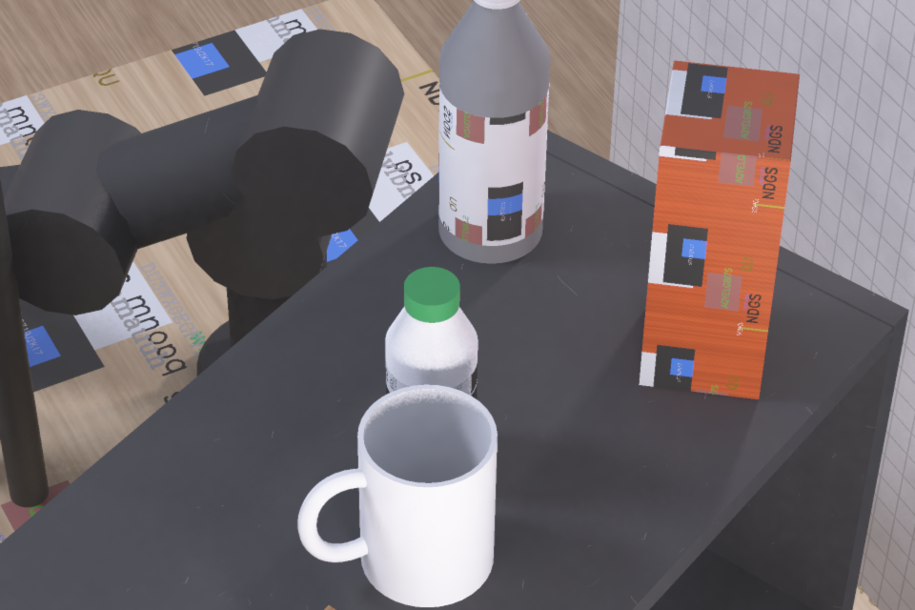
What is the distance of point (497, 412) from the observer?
4.847 ft

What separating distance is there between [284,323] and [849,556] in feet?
1.40

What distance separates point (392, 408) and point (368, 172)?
1.118 feet

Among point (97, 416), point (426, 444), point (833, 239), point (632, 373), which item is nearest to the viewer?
point (426, 444)

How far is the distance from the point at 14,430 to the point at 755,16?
31.79 inches

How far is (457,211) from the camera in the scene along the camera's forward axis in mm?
1548

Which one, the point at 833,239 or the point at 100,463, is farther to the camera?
the point at 833,239

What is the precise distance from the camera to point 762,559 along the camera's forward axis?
1.75m

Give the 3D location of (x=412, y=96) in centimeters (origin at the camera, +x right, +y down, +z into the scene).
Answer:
(-3.9, -17.7, 215.7)

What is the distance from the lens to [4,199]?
1.71m

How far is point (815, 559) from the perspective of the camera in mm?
1708

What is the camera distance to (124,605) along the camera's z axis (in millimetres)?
1372

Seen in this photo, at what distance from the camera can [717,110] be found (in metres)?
1.39

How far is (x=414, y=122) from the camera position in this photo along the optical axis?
2.13 m

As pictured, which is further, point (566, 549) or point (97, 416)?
point (97, 416)

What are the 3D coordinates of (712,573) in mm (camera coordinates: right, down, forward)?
(178, 187, 1762)

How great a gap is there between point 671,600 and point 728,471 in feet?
1.04

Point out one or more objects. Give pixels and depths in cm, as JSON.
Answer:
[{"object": "box", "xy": [717, 227], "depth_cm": 139.7}]
